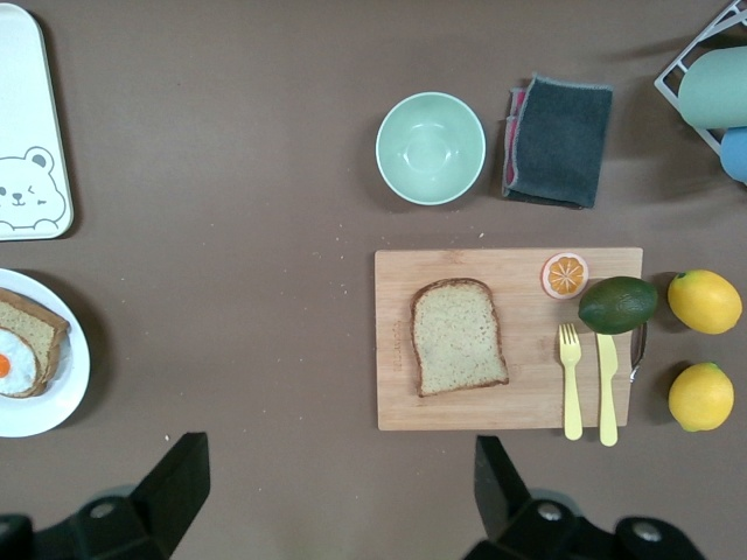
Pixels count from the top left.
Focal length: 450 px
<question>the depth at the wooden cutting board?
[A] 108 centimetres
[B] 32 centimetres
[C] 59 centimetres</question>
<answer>C</answer>
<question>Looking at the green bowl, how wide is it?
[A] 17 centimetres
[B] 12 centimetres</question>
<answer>B</answer>
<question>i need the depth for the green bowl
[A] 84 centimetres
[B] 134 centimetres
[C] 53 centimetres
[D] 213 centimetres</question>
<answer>C</answer>
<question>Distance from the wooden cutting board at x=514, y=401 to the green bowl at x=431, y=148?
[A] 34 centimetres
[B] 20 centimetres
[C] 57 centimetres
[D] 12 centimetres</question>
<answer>A</answer>
